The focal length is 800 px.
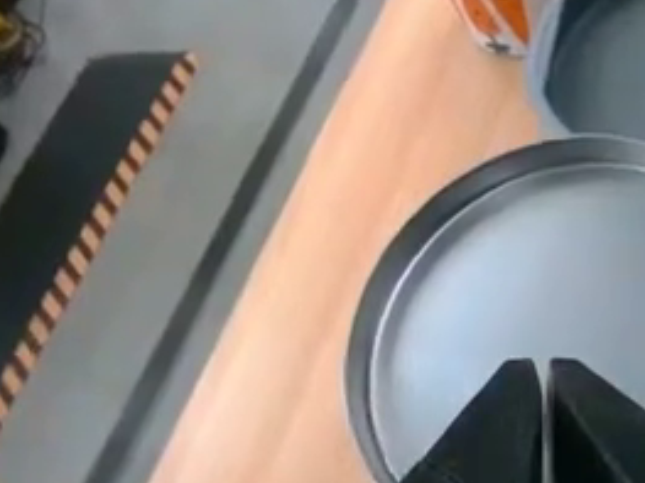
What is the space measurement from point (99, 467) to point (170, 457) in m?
1.521

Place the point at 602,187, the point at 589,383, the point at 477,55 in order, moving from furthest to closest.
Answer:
the point at 477,55, the point at 602,187, the point at 589,383

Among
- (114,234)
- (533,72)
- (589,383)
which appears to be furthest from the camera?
(114,234)

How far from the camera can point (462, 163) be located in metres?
0.264

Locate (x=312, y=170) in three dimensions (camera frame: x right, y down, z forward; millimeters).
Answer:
(-2, -26, 302)

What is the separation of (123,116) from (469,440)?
2301mm

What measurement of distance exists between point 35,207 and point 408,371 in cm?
229.0

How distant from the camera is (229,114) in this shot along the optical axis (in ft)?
6.730

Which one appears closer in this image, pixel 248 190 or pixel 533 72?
pixel 533 72

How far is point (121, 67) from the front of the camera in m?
2.428

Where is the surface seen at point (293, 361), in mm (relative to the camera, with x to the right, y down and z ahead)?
(-8, 39, 263)

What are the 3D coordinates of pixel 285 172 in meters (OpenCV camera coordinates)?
(-0.074, -0.153, 1.831)

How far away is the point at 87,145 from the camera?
2.309 metres

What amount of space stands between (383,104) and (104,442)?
1.564m

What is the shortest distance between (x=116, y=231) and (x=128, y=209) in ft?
0.209

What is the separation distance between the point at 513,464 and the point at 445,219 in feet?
0.235

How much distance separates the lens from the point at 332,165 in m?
0.298

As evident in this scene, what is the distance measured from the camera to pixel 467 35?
0.294 meters

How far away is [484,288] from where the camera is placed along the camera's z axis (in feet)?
0.431

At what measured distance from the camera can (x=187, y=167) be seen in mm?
2029

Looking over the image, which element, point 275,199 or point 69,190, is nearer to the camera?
point 275,199

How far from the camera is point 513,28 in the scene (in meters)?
0.262

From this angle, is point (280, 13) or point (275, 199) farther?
point (280, 13)
